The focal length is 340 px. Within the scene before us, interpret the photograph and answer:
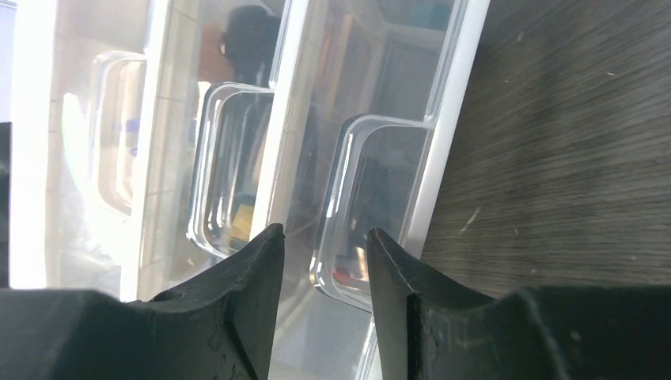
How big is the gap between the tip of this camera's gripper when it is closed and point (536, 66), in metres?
0.16

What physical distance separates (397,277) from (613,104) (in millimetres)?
141

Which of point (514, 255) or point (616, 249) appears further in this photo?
point (514, 255)

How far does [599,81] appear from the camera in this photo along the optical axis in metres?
0.16

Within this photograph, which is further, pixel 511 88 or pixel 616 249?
pixel 511 88

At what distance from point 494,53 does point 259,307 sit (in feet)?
0.78

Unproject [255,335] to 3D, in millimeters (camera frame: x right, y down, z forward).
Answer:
(-20, 37, 89)

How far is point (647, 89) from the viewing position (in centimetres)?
14.0

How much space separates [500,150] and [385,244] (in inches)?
5.60

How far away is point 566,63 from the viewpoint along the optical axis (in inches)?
7.11

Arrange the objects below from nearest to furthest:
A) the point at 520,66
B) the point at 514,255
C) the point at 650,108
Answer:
the point at 650,108 → the point at 514,255 → the point at 520,66

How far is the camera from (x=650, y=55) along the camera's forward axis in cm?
14.1

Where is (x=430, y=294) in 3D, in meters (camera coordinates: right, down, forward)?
(0.022, 0.022, 0.076)

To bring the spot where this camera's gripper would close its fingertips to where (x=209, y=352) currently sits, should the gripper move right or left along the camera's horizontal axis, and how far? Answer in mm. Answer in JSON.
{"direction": "left", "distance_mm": 18}

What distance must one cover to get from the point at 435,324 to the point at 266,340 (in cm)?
6.8

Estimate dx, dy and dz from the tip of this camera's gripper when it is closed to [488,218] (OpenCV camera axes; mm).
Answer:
(104, -2, 69)

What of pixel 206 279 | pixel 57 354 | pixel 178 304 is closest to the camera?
pixel 57 354

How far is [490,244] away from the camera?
21.1 centimetres

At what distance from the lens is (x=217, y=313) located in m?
0.06

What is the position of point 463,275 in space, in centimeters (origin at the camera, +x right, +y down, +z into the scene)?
(8.9, 5.5, 23.1)

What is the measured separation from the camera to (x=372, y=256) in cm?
12.4

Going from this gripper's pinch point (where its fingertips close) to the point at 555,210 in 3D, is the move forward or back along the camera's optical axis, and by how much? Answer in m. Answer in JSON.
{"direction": "forward", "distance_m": 0.022}

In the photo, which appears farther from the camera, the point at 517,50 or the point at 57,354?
the point at 517,50

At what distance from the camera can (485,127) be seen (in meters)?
0.24

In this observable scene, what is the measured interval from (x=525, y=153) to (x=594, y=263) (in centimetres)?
7.3

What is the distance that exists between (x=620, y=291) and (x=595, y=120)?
6.42 inches

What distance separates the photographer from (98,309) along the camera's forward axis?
1.36 inches
